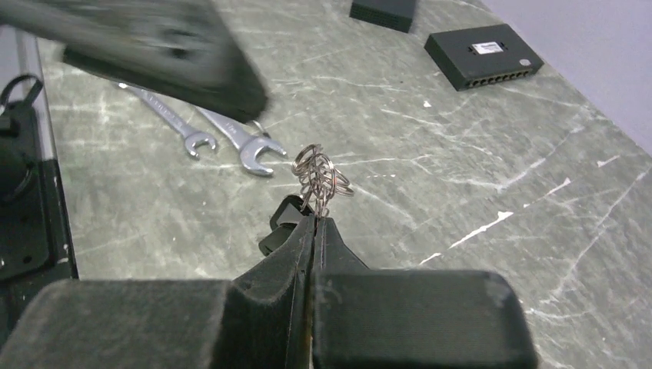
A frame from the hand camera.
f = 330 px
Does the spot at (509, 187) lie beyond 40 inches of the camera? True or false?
false
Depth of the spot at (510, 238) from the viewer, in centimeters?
~37.2 centimeters
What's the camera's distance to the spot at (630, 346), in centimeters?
~33.0 centimeters
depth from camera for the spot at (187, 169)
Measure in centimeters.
~35.5 centimeters
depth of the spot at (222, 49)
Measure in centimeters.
~12.1 centimeters
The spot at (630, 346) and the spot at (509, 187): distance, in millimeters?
~193 millimeters
